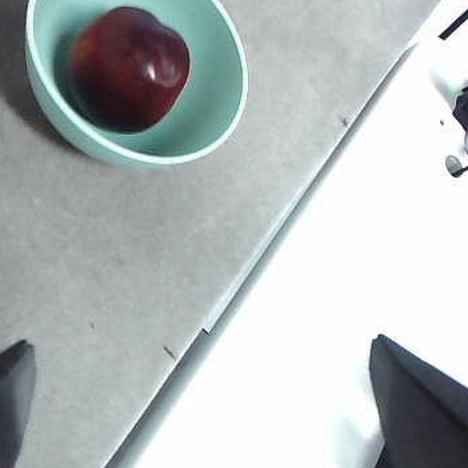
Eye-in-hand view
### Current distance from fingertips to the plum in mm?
205 mm.

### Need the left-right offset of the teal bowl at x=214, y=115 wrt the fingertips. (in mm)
4 mm right.

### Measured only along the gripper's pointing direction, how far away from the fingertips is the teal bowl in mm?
232 mm.

